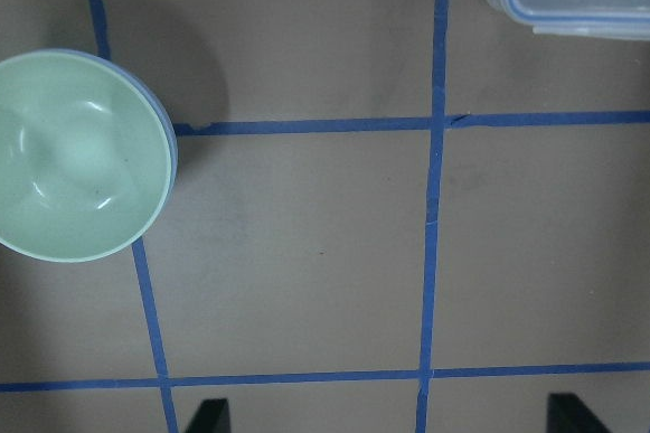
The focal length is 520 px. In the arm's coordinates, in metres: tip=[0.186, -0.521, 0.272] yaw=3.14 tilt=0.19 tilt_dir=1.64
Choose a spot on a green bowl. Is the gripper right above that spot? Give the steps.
Green bowl: pixel (82, 152)
Where the gripper would land: (356, 190)
Offset right in the image ≈ -0.208 m
Offset up in the image ≈ 0.040 m
Image right, in the arm's axes = (cos(yaw), sin(yaw)) = (cos(3.14), sin(3.14)) = (-1.000, 0.002)
Image up, in the arm's axes = (-sin(yaw), cos(yaw)) = (-0.002, -1.000)
Move = offset right · image right + offset up · image up = -0.208 · (-1.000, 0.002) + 0.040 · (-0.002, -1.000) = (0.208, -0.040) m
New position = tip + move = (0.186, -0.521) + (0.208, -0.040) = (0.394, -0.561) m
Length of the move = √(0.208² + (-0.040)²) = 0.212 m
Lined up (within 0.02 m)? 0.212 ≥ 0.02, so no
